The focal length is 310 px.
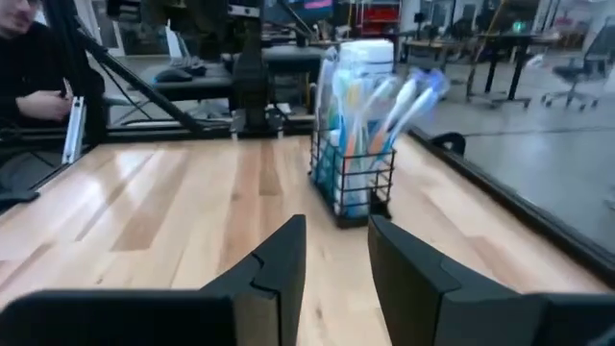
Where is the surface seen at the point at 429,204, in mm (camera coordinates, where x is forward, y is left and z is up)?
(469, -184, -45)

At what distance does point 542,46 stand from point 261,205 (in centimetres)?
570.0

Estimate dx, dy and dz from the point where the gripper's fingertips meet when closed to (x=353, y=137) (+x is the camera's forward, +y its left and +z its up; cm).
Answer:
(26.7, -4.5, 6.2)

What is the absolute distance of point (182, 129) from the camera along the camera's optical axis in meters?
0.736

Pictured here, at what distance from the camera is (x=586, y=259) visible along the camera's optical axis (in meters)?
0.342

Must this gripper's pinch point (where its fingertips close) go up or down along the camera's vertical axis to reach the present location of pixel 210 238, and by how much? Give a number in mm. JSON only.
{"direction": "down", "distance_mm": 63}

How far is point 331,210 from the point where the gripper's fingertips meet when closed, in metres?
0.337

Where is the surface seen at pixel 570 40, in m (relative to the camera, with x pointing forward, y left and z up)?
(4.315, -3.680, 1.864)

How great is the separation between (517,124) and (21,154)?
4.769 m

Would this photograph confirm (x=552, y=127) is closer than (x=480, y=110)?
Yes

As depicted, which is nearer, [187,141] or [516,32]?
[187,141]

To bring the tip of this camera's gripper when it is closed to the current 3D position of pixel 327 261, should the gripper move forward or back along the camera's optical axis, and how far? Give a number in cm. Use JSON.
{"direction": "forward", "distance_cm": 24.5}

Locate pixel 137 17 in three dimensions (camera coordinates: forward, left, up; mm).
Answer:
(369, 203, 187)

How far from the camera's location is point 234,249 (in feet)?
1.230

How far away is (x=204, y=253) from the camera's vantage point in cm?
36.7

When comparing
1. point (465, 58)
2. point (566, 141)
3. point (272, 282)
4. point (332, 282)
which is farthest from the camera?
point (465, 58)

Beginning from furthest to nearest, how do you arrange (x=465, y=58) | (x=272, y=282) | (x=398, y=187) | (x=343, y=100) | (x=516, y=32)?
(x=465, y=58) > (x=516, y=32) > (x=398, y=187) > (x=343, y=100) > (x=272, y=282)

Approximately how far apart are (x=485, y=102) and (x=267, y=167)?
5427 mm

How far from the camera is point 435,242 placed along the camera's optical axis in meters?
0.386

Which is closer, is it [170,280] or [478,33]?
[170,280]

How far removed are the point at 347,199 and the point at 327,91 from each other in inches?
6.22

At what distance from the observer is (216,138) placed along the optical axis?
73.0 cm

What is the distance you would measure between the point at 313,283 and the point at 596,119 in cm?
524.6

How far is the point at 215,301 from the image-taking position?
3.5 cm

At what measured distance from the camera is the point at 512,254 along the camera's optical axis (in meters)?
0.368

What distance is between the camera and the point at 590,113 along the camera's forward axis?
413.3cm

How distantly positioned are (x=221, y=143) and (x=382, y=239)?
0.660 metres
